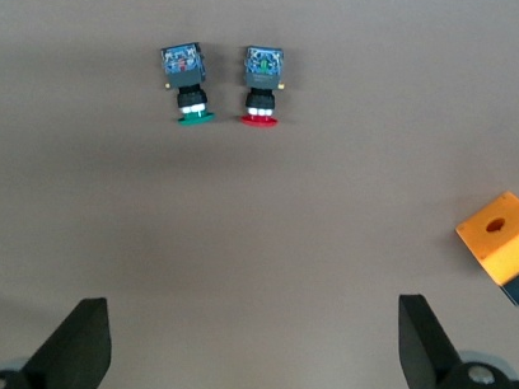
### Is it a move to the right to line the TCP up with the orange-and-black block?
yes

### What's the approach-axis offset to the orange-and-black block from the fingertips? [mm] Tell me briefly.
About 304 mm along the axis.

